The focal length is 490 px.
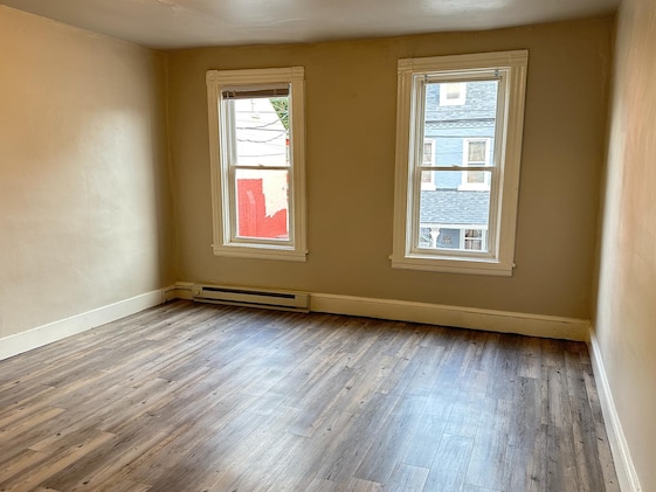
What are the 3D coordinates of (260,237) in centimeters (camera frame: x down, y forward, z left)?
(-8, 482, 66)

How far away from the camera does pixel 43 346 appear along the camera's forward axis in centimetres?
367

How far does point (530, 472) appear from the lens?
2135 mm

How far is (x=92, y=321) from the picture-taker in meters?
4.13

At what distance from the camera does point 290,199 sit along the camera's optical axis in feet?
15.0

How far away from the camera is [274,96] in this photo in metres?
4.48

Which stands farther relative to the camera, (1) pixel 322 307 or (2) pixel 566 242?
(1) pixel 322 307

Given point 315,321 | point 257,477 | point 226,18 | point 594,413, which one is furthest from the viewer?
point 315,321

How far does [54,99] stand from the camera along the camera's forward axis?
3.69 metres

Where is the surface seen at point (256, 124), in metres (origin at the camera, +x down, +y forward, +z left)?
(-1.15, 4.66, 0.68)

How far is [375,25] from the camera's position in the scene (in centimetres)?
364

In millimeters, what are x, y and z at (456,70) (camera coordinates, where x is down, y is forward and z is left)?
(-1387, 3854, -1018)

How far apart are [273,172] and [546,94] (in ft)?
7.98

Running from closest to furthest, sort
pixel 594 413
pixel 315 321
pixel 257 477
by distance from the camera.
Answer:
pixel 257 477
pixel 594 413
pixel 315 321

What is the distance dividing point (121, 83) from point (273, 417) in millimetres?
3206

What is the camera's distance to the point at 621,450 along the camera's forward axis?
2.10 m

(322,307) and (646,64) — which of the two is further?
(322,307)

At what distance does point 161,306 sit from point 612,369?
12.6ft

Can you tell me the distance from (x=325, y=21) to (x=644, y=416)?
123 inches

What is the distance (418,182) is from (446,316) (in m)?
1.16

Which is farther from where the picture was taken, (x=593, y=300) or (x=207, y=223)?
(x=207, y=223)

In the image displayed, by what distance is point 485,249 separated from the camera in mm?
4036

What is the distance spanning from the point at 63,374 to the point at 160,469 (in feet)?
4.60
